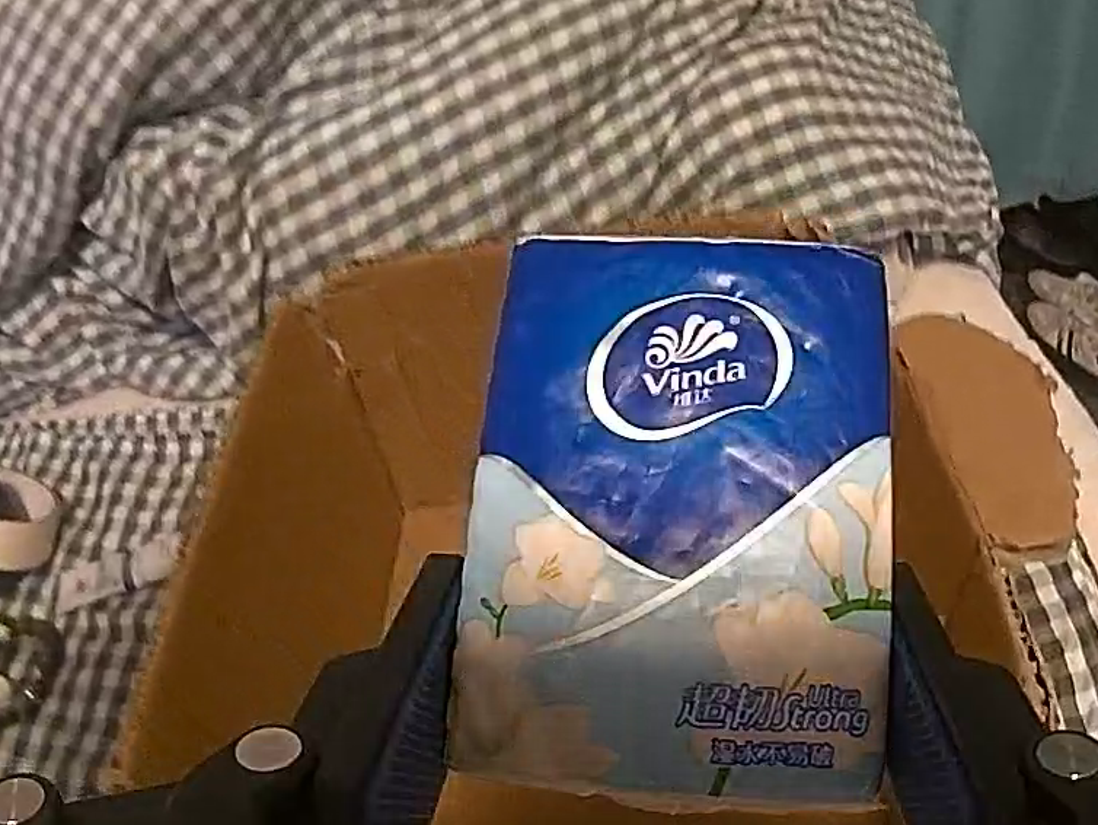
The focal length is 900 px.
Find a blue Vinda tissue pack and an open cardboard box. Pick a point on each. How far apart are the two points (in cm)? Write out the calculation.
Blue Vinda tissue pack: at (686, 477), depth ≈ 10.6 cm
Open cardboard box: at (293, 535), depth ≈ 32.8 cm
Offset in the image plane ≈ 16.2 cm
Depth offset = 32.8 - 10.6 = 22.2 cm
Straight-line distance = sqrt(offset in the image plane^2 + depth offset^2) = sqrt(16.2^2 + 22.2^2) = 27.5 cm
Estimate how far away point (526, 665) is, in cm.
9.8
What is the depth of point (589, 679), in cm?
9.7
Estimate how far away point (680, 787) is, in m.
0.092
